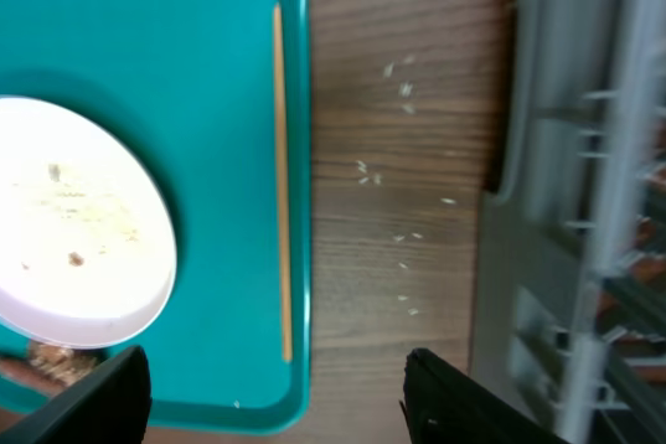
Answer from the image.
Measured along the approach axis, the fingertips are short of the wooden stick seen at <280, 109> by 17 cm.
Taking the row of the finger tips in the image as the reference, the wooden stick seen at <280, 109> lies above it.
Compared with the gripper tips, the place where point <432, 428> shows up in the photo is lower.
